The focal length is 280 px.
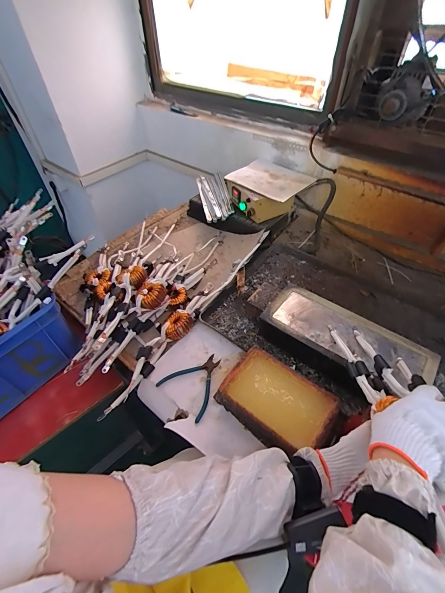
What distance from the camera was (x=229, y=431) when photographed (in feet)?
1.81

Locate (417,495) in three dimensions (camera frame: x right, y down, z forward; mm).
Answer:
(172, 175, 247)

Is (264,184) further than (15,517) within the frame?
Yes

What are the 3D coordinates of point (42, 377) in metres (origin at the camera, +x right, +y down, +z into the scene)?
(-0.453, 0.203, 0.705)

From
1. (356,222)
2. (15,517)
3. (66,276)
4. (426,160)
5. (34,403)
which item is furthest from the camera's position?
(356,222)

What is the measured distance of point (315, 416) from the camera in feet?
1.65

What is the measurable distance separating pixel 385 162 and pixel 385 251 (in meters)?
0.27

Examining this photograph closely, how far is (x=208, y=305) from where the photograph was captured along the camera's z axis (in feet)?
2.45

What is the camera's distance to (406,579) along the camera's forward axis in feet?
0.63

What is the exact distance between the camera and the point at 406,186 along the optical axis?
808mm

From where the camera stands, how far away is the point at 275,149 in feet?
3.31

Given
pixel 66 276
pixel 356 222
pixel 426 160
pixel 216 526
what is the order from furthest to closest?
pixel 356 222
pixel 66 276
pixel 426 160
pixel 216 526

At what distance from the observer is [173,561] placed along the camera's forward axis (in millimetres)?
262

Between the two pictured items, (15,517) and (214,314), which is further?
(214,314)

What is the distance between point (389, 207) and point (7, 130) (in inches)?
74.12

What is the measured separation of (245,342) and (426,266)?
0.63m

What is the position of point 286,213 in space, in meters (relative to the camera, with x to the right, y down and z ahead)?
(0.226, -0.295, 0.993)

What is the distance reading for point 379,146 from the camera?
795 mm

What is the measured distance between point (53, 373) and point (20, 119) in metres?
1.39

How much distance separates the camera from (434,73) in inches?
28.61

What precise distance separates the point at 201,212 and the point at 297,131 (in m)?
0.44

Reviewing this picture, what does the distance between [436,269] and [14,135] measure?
2050mm

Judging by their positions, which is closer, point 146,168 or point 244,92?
point 244,92
